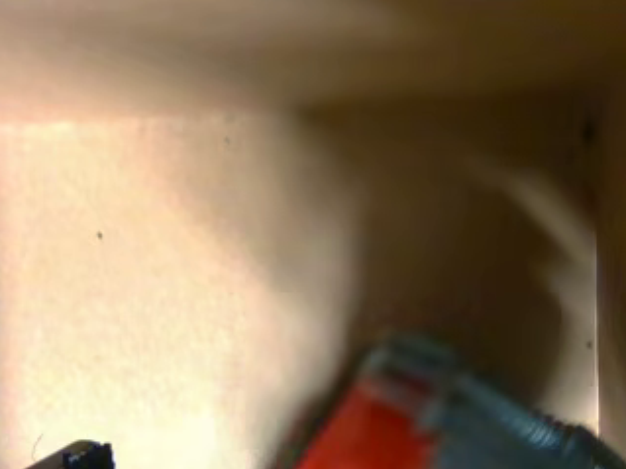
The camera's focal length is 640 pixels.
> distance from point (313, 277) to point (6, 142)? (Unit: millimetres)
It comes to 94mm.
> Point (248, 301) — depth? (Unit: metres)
About 0.175m.
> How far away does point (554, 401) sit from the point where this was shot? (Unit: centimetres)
The depth is 16.0cm.
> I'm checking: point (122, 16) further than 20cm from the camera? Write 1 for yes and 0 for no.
0
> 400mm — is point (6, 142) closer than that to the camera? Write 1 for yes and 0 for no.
1
